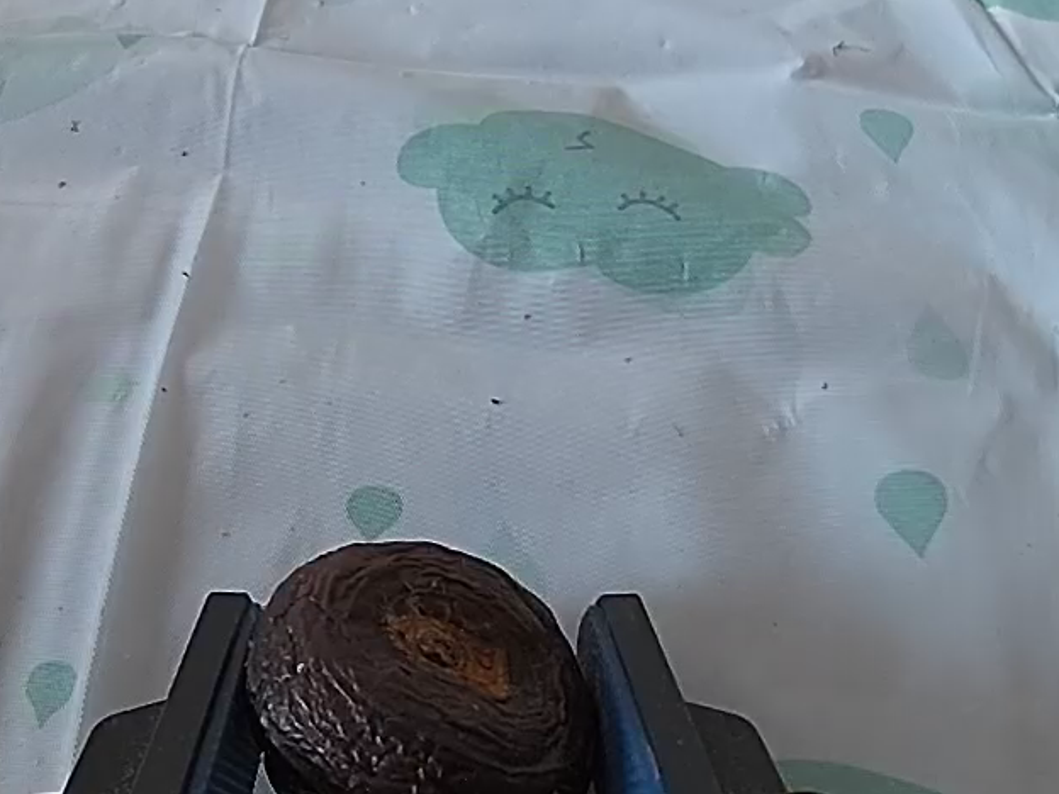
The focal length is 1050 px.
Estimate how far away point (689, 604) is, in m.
0.131
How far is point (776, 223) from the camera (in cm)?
17.5
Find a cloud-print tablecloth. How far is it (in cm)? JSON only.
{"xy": [596, 212], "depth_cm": 17.6}
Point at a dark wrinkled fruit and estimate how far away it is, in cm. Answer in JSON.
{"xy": [421, 728], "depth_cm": 9.4}
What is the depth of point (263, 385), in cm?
15.3
